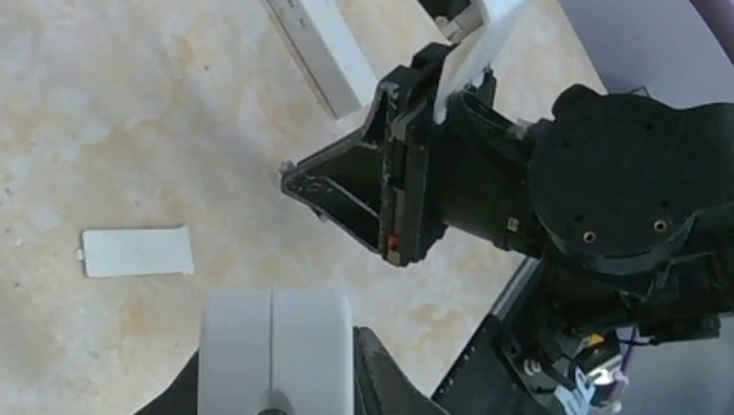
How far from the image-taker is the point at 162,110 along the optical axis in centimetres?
40.5

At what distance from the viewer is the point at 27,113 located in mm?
350

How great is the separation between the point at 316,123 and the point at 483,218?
175 mm

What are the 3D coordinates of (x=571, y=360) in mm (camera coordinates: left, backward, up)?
(-161, -595, -123)

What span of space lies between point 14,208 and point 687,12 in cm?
67.2

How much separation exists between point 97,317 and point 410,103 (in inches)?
7.25

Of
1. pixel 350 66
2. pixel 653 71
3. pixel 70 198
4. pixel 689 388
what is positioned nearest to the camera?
pixel 70 198

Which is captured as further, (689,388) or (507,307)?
(689,388)

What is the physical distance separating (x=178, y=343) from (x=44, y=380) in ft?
0.241

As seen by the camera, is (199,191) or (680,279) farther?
(199,191)

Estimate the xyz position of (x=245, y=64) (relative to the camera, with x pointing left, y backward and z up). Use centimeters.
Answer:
(7.7, -45.5, 8.8)

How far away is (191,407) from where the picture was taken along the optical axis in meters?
0.102

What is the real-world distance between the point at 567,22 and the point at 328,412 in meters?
0.724

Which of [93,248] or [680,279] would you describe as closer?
[680,279]

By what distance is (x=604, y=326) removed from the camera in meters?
0.585

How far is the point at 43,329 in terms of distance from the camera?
0.329 meters

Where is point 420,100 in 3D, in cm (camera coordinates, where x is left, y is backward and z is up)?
(-2.3, -33.0, 4.7)

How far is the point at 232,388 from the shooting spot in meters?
0.086

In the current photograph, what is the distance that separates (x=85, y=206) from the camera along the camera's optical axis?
35.9 cm

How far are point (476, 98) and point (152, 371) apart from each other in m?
0.209

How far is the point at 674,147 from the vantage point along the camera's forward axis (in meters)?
0.252

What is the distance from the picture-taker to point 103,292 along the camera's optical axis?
35.5cm

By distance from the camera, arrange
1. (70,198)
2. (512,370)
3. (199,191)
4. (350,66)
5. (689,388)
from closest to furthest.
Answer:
(70,198) → (199,191) → (350,66) → (512,370) → (689,388)
